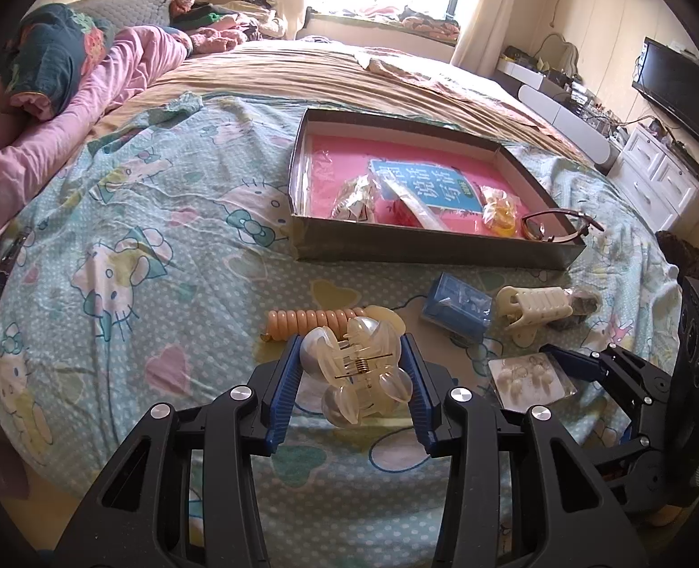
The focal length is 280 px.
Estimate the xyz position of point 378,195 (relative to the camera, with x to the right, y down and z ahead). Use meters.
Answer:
(0.028, -0.084, 0.253)

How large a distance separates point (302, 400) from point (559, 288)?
208 mm

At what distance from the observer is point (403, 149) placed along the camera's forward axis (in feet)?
1.081

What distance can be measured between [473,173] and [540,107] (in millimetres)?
2049

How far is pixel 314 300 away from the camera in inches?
6.98

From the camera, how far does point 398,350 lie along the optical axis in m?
0.112

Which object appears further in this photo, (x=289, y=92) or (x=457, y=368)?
(x=289, y=92)

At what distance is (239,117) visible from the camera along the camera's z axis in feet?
1.132

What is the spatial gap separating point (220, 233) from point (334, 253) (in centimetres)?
9.2

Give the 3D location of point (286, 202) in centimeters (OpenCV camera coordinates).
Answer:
(-5.6, -7.2, 23.4)

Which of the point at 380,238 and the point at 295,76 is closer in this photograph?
the point at 380,238

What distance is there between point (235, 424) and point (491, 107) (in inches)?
37.14

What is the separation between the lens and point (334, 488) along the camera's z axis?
11.4 cm

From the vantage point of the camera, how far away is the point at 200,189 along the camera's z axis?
0.234 m

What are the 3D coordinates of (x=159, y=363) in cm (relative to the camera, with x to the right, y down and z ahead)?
(-11.3, 4.9, 13.3)

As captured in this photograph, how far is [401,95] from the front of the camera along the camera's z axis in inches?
20.54

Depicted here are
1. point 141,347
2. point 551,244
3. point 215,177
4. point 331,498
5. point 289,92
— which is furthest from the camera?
point 289,92

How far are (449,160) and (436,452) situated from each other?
36.4 cm

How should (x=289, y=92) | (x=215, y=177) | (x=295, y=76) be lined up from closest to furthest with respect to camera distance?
1. (x=215, y=177)
2. (x=289, y=92)
3. (x=295, y=76)

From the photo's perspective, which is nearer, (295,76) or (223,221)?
(223,221)

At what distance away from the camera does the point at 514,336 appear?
0.180 m

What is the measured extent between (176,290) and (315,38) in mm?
2641

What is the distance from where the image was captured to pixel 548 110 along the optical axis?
1.331m
